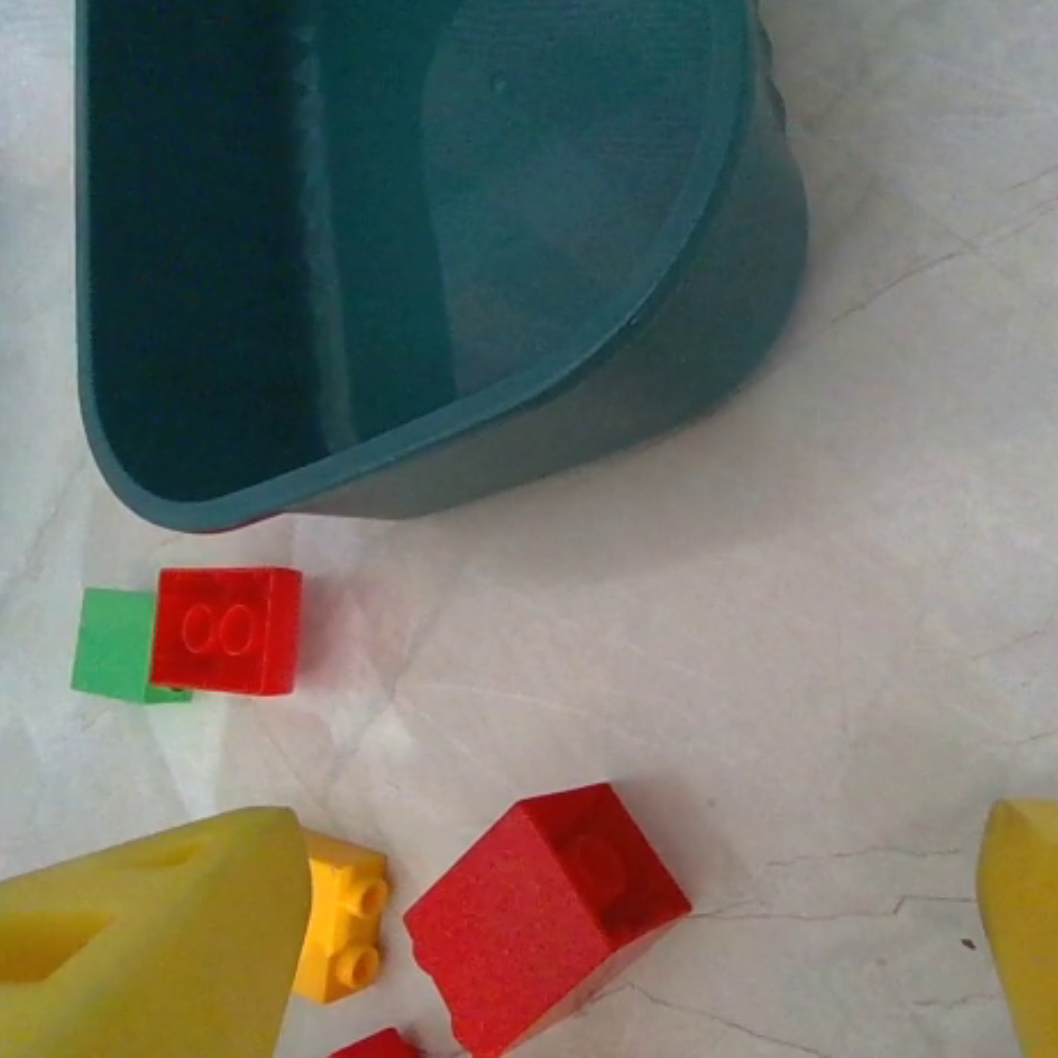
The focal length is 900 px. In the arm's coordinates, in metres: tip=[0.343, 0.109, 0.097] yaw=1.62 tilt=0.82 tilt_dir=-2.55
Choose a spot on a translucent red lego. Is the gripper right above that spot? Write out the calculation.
Translucent red lego: pixel (553, 903)
Spot straight below the gripper: (866, 785)
Error right in the image ≈ -0.049 m
Error up in the image ≈ -0.020 m
Image right, in the arm's axes = (cos(yaw), sin(yaw)) = (cos(1.62), sin(1.62)) = (-0.049, 0.999)
Image up, in the arm's axes = (-sin(yaw), cos(yaw)) = (-0.999, -0.049)
Move = error right × image right + error up × image up = -0.049 × (-0.049, 0.999) + (-0.020) × (-0.999, -0.049) = (0.022, -0.048) m
Target = tip + move = (0.343, 0.109) + (0.022, -0.048) = (0.365, 0.061) m
Length of the move = √(0.022² + (-0.048)²) = 0.053 m
Lined up (within 0.02 m)? 0.053 ≥ 0.02, so no
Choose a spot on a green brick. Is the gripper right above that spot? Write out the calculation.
Green brick: pixel (115, 633)
Spot straight below the gripper: (866, 785)
Error right in the image ≈ -0.217 m
Error up in the image ≈ 0.038 m
Image right, in the arm's axes = (cos(yaw), sin(yaw)) = (cos(1.62), sin(1.62)) = (-0.049, 0.999)
Image up, in the arm's axes = (-sin(yaw), cos(yaw)) = (-0.999, -0.049)
Move = error right × image right + error up × image up = -0.217 × (-0.049, 0.999) + 0.038 × (-0.999, -0.049) = (-0.027, -0.219) m
Target = tip + move = (0.343, 0.109) + (-0.027, -0.219) = (0.316, -0.110) m
Length of the move = √((-0.027)² + (-0.219)²) = 0.221 m
Lined up (within 0.02 m)? 0.221 ≥ 0.02, so no
